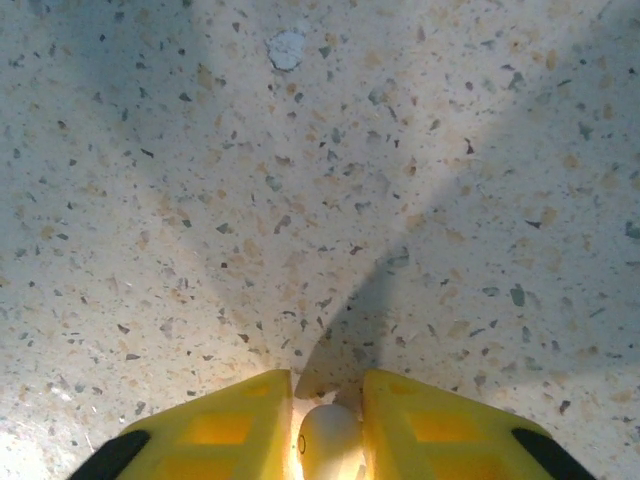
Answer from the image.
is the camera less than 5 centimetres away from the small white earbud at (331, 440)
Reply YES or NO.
NO
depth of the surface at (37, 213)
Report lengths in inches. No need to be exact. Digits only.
4
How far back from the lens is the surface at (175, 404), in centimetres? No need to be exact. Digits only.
10
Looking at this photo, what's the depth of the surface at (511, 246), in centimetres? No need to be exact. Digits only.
8
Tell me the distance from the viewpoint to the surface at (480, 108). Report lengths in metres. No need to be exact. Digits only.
0.08
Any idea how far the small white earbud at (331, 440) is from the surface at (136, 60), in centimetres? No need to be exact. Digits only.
9
